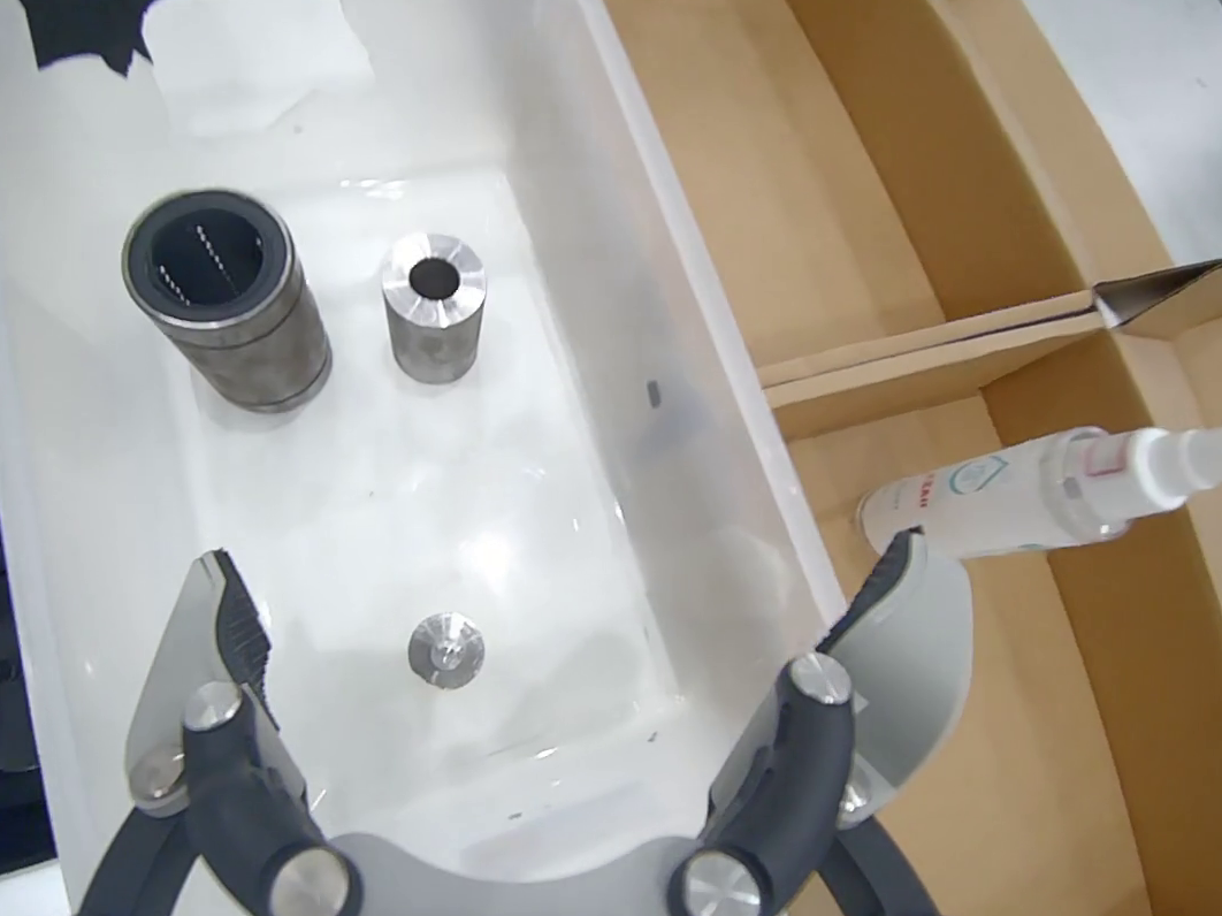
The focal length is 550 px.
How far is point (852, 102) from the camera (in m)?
0.303
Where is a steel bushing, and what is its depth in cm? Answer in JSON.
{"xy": [434, 320], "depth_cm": 19.4}
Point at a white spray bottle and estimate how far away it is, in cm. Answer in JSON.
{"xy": [1067, 486], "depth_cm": 16.7}
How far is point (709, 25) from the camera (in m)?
0.304
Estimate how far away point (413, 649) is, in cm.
21.3
